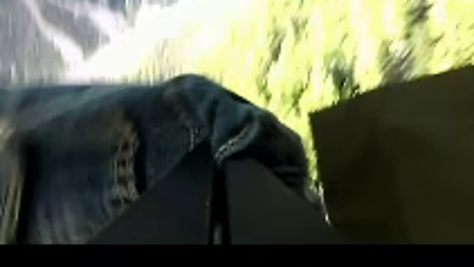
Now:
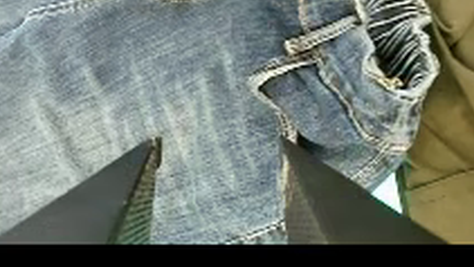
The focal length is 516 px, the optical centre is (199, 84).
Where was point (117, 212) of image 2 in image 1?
on the gripper
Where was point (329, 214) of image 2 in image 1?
on the gripper
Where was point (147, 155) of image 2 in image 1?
on the gripper
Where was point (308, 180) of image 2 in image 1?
on the gripper
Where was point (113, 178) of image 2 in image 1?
on the gripper
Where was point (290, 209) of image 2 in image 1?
on the gripper
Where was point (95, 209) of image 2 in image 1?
on the gripper
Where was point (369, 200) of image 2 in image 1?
on the gripper
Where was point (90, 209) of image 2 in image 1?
on the gripper
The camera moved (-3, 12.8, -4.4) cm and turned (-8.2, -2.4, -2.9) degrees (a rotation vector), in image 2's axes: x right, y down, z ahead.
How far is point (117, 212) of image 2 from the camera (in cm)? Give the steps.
Match in image 1: it moves with the camera, so can't triangulate
Depth ≈ 11.9 cm
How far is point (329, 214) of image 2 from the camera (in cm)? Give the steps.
Match in image 1: it moves with the camera, so can't triangulate
Depth ≈ 11.4 cm
